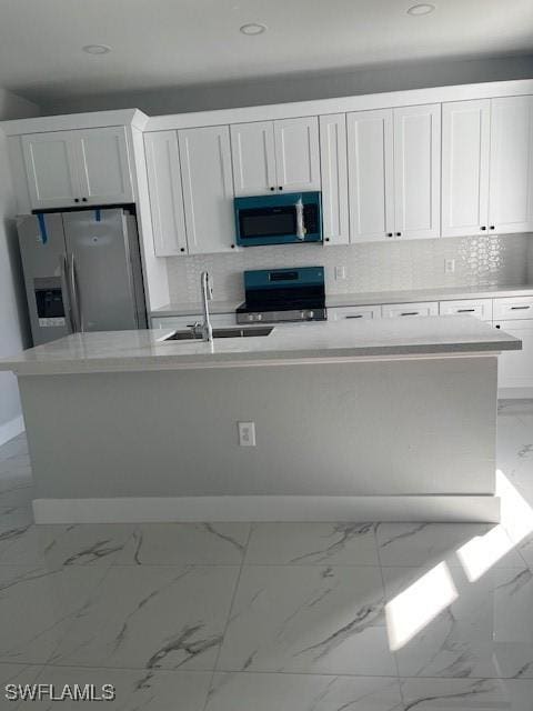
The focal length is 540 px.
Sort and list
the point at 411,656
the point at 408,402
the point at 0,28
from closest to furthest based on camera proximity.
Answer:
the point at 411,656 → the point at 408,402 → the point at 0,28

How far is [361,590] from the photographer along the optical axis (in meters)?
2.10

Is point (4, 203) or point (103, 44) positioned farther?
point (4, 203)

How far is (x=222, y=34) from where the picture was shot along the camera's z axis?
3473 mm

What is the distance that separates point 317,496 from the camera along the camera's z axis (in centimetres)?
262

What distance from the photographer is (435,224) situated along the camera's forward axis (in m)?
4.32

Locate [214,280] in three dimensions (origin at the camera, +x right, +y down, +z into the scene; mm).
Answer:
(-469, -681, 4941)

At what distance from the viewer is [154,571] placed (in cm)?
230

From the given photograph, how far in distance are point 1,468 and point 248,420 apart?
201 centimetres

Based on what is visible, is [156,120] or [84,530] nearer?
[84,530]

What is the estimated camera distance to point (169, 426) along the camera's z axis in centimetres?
265

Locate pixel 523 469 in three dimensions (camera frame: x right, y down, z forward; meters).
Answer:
(1.48, 0.66, 3.13)

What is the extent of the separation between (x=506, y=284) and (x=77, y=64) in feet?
12.3

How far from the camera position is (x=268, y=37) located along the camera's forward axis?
140 inches

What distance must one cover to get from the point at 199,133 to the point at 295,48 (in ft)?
3.26

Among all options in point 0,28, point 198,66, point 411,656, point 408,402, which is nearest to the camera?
point 411,656

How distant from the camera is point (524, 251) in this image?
15.1 feet

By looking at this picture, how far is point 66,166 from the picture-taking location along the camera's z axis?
4.23 m

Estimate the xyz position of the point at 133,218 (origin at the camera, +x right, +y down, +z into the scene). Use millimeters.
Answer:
(-1044, -1079, 4277)

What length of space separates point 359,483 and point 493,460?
618 millimetres

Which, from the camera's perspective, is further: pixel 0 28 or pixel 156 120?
pixel 156 120

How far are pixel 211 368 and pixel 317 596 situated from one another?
107 cm

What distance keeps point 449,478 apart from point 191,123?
334cm
